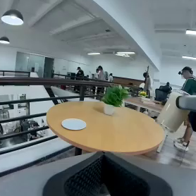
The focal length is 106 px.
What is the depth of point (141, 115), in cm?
109.1
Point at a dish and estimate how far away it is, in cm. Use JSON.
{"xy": [73, 125], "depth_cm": 62.6}
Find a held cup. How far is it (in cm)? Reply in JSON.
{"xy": [173, 113], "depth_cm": 18.3}
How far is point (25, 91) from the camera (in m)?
5.200
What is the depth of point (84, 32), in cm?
497.2
